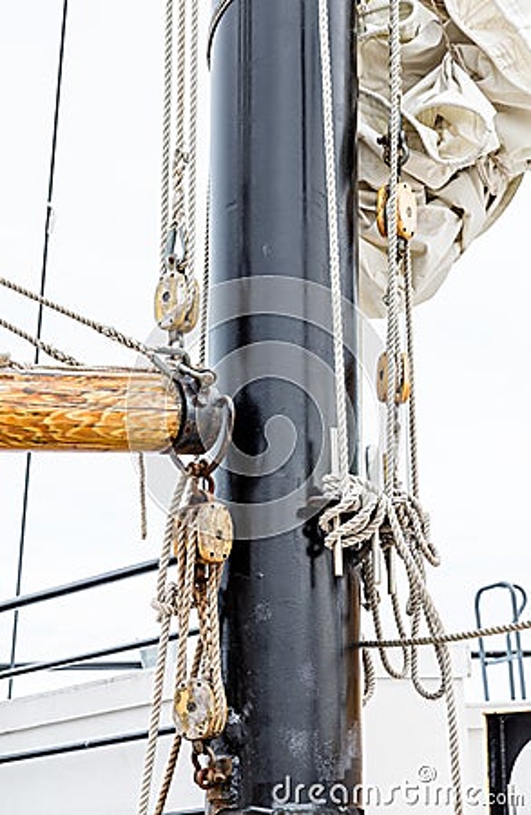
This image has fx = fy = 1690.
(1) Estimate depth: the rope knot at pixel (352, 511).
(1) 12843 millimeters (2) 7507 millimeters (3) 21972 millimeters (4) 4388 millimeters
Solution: (4) 4388 millimeters
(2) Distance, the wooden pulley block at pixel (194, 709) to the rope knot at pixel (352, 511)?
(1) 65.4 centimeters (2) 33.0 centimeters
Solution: (1) 65.4 centimeters
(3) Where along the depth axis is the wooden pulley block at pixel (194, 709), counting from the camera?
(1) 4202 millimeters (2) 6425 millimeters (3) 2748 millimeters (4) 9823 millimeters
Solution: (1) 4202 millimeters
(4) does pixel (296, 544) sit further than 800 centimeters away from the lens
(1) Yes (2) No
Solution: (2) No
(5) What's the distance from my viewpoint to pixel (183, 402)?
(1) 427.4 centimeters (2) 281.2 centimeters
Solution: (1) 427.4 centimeters
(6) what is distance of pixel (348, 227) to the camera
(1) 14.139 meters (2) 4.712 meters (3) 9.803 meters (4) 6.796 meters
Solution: (2) 4.712 meters
